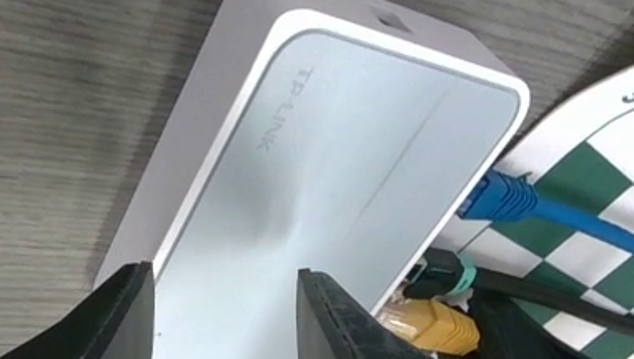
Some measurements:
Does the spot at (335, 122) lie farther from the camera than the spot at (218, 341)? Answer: no
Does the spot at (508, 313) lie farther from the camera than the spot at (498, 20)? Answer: yes
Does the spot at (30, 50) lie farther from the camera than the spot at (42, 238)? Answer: no
